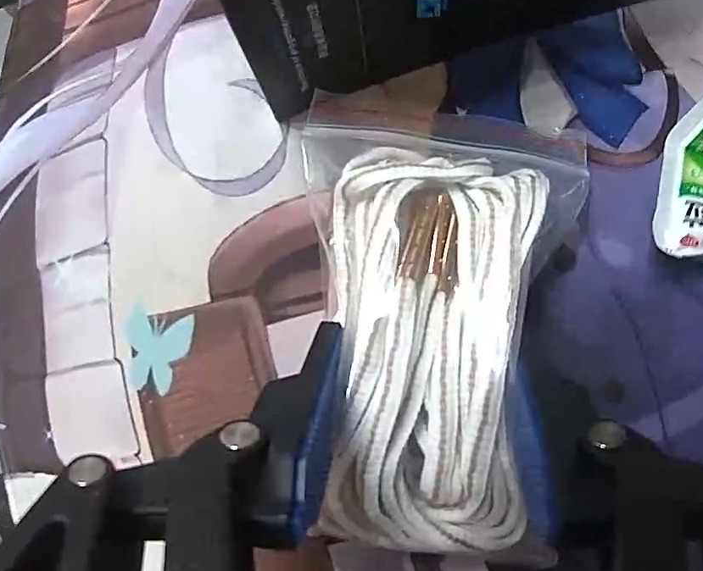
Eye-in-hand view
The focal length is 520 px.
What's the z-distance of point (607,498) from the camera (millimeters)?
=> 68 mm.
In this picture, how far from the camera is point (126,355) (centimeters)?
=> 14.4 cm.
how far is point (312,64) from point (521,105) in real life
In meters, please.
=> 0.064 m.
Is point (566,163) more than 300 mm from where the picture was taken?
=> No.
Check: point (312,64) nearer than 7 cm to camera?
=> No.
